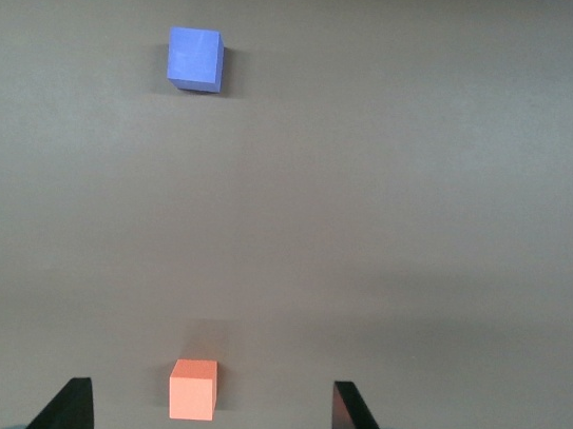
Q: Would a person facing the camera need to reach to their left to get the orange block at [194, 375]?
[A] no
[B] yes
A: [A]
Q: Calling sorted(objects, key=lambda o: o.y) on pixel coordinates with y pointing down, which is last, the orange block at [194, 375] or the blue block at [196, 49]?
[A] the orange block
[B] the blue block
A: [A]
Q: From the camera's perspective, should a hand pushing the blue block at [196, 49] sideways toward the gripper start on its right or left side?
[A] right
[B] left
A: [B]
